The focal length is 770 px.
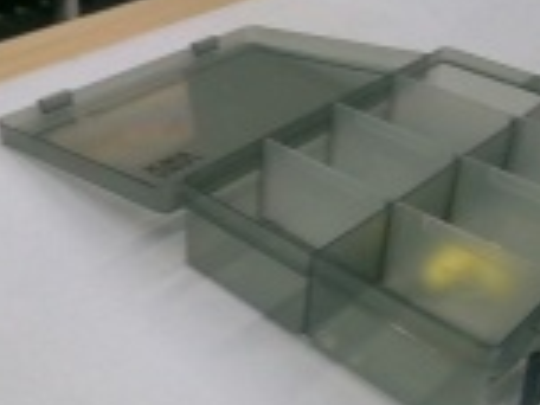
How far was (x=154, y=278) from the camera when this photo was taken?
31.2 cm

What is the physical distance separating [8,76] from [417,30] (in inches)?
11.15

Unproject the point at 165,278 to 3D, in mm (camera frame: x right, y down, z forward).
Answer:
(-43, 31, 312)

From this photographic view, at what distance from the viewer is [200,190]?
309 millimetres

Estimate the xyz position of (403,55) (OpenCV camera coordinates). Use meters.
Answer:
(0.072, -0.082, 0.441)

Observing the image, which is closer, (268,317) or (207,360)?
(207,360)

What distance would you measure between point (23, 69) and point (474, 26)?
316mm

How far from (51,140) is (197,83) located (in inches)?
4.01

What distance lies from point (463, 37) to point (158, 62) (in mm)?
219

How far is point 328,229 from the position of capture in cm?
32.2

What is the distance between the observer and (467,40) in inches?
21.51

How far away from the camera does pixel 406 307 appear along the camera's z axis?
248 millimetres

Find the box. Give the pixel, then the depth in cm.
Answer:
(438, 229), 28.8 cm

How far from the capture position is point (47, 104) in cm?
40.5

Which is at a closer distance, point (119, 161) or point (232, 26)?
point (119, 161)

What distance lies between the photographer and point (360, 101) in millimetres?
383

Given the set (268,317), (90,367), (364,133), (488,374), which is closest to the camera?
(488,374)

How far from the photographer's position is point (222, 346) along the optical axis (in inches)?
11.21
